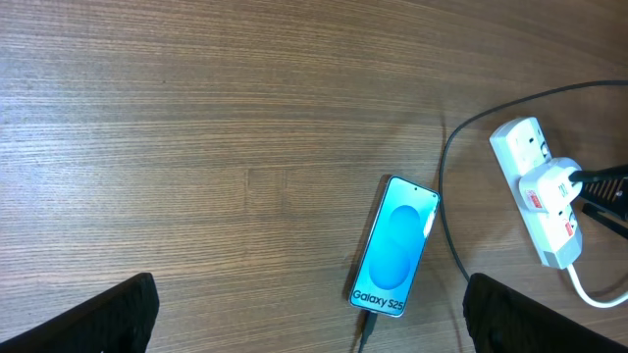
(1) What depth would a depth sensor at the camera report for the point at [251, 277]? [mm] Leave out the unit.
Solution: 309
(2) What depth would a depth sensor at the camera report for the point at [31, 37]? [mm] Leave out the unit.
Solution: 248
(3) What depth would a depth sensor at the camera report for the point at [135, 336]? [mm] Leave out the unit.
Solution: 83
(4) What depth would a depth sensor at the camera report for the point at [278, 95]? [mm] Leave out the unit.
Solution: 310
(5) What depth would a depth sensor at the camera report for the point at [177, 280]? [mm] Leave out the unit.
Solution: 287
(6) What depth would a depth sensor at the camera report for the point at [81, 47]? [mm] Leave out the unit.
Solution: 258
